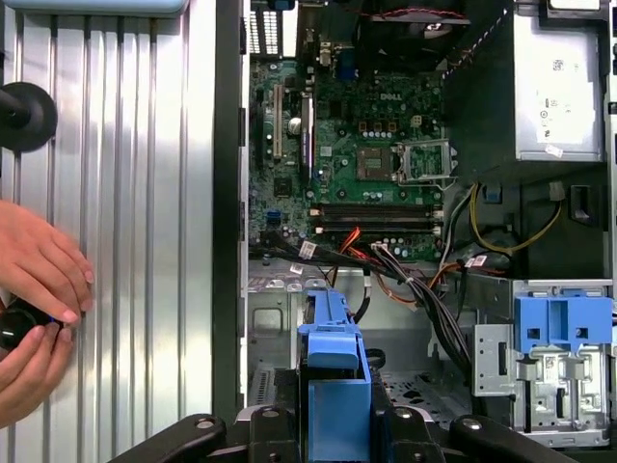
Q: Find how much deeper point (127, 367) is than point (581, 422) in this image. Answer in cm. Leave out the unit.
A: 13.2
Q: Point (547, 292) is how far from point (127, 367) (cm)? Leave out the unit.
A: 45.7
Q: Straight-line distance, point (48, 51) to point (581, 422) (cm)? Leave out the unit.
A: 69.1
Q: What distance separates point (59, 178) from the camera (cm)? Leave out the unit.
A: 46.1
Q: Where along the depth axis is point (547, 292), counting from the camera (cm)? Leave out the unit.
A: 32.2
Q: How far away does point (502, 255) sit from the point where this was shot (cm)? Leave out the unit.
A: 42.9
